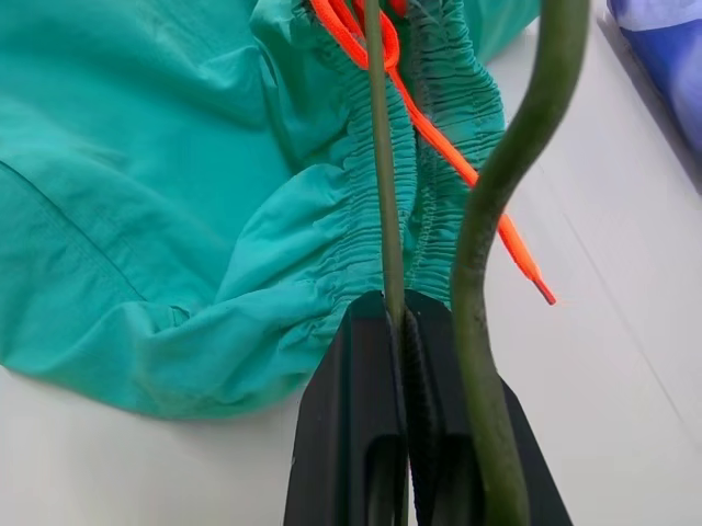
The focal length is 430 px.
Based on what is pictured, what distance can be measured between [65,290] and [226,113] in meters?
0.084

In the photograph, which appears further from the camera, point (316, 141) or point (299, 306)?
point (316, 141)

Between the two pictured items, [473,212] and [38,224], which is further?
[38,224]

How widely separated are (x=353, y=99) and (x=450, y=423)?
0.114 metres

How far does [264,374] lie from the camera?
0.116m

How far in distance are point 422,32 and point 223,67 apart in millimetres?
74

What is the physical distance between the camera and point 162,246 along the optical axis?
0.459 feet

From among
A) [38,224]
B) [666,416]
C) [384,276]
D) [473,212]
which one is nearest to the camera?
[473,212]

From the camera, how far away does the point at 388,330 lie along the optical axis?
0.243 feet

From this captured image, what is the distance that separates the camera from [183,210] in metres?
0.149

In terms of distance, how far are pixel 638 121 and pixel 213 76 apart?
426 millimetres

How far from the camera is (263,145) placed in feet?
0.552

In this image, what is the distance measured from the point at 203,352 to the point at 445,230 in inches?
3.14

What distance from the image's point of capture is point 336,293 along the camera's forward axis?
4.67 inches

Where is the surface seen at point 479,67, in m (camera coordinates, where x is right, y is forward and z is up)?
(0.045, 0.148, 0.067)

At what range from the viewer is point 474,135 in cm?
14.4

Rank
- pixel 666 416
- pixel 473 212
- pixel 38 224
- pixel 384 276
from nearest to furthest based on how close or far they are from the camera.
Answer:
1. pixel 473 212
2. pixel 384 276
3. pixel 38 224
4. pixel 666 416

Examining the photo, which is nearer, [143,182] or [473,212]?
[473,212]

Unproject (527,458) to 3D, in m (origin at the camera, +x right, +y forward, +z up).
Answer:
(0.025, 0.060, -0.027)

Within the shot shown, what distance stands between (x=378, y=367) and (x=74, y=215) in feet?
0.356

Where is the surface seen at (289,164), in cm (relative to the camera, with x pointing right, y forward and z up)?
(-2.3, 16.9, 3.8)

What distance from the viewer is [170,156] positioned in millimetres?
150

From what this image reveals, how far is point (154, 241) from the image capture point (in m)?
0.138
